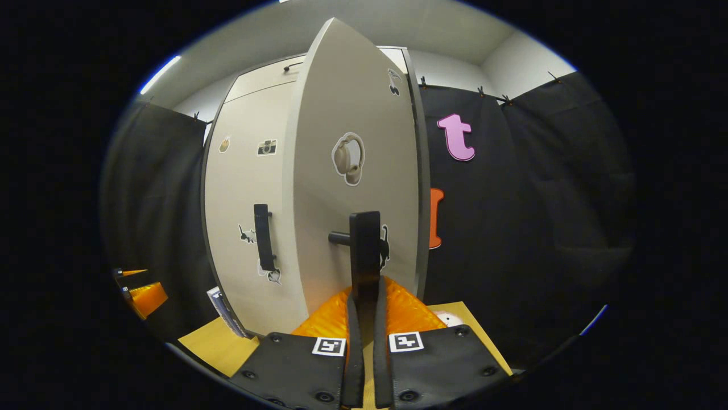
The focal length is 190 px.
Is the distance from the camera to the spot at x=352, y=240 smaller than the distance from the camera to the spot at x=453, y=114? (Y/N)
Y
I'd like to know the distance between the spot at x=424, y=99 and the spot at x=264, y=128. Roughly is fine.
44 cm
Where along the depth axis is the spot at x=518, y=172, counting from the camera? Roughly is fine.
36 cm
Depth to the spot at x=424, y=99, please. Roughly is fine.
39 cm
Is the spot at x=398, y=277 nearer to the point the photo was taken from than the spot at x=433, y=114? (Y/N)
Y
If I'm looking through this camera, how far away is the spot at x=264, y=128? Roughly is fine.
15 cm
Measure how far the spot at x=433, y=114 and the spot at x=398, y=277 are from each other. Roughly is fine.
45 cm
